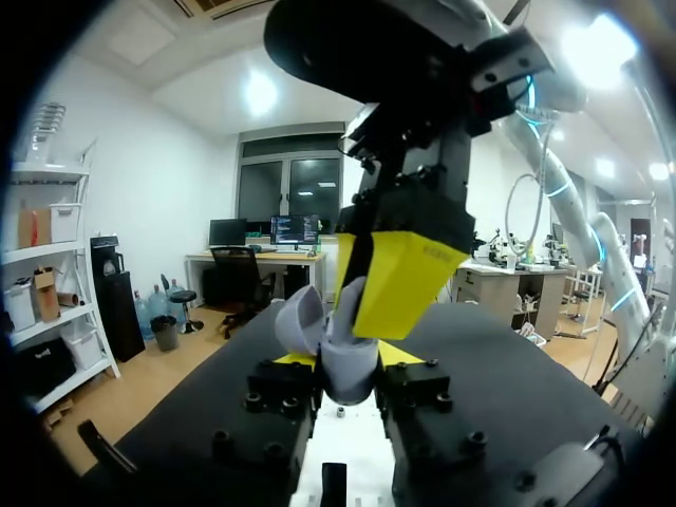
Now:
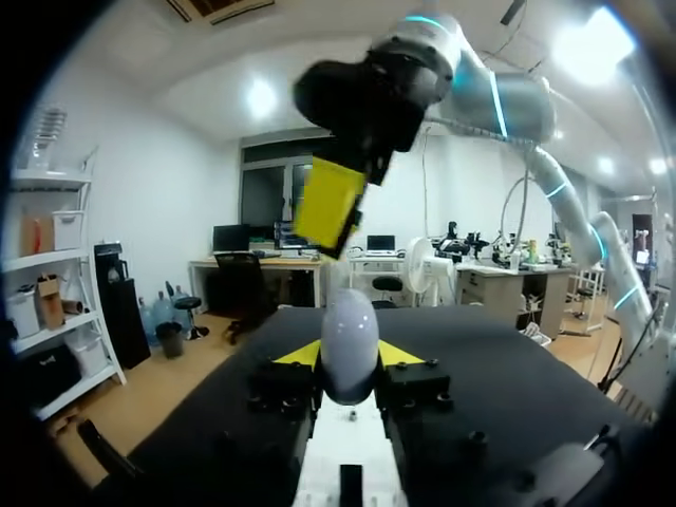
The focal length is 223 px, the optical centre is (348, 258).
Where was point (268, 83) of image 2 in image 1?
[268, 79]
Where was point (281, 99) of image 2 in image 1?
[280, 95]
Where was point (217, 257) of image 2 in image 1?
[213, 251]
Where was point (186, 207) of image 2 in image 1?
[183, 201]
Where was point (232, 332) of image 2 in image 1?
[227, 326]
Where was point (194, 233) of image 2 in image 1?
[190, 227]
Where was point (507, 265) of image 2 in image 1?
[504, 265]
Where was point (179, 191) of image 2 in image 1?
[176, 185]
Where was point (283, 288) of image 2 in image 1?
[278, 283]
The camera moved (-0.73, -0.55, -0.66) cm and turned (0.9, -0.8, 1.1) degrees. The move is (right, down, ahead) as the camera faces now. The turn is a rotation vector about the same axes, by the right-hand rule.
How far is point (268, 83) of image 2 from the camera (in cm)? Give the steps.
In image 1: (268, 79)
Lens distortion: too large to triangulate
Depth ≈ 159.9 cm
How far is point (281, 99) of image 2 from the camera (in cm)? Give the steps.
In image 1: (280, 95)
Lens distortion: too large to triangulate
Depth ≈ 193.6 cm
